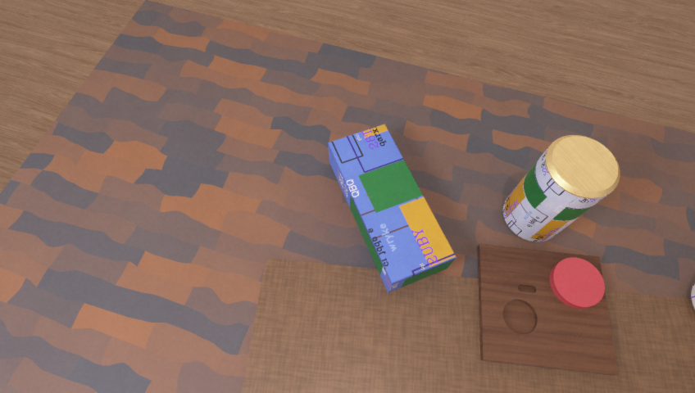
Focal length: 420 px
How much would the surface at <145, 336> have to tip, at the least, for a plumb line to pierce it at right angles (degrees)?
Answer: ~0°
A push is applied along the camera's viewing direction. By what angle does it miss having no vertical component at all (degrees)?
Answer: ~64°
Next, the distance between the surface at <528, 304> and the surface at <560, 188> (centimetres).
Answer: ~13 centimeters
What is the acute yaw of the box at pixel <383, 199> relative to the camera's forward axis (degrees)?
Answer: ~24°
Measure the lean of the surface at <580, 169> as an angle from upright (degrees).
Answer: ~90°
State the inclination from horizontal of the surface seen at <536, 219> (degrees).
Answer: ~90°
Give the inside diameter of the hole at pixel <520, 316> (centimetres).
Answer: ~3 centimeters
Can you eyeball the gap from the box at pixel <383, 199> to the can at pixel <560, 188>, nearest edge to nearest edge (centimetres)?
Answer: ~9 centimeters
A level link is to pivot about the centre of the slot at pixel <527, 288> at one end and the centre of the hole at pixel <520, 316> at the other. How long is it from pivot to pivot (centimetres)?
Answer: ~3 centimeters
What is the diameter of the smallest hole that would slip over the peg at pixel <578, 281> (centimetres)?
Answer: ~5 centimeters
